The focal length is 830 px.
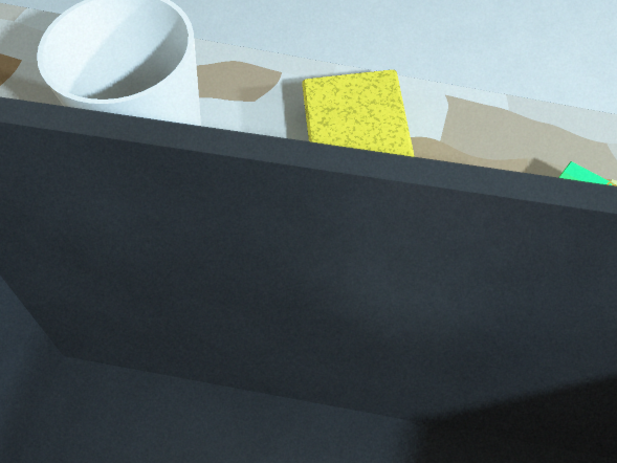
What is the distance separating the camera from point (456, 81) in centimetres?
149.3

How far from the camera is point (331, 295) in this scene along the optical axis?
34.3 cm

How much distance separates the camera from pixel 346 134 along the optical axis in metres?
0.53

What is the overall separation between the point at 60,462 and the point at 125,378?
55mm

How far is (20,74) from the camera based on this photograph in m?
0.61

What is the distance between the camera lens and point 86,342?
0.45 meters

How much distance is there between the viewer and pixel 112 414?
46.1 centimetres

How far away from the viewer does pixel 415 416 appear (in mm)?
438

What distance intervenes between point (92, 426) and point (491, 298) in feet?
0.82

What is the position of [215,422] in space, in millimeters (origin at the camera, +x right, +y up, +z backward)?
(-50, -104, -453)

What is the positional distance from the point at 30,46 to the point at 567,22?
1.19 meters

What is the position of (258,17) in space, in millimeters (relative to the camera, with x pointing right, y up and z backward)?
(-97, 414, -1614)

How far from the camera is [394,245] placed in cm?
29.9

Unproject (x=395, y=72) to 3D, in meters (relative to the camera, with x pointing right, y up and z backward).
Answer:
(0.058, 0.106, -0.552)

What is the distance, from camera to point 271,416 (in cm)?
45.3

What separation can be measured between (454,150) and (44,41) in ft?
0.85
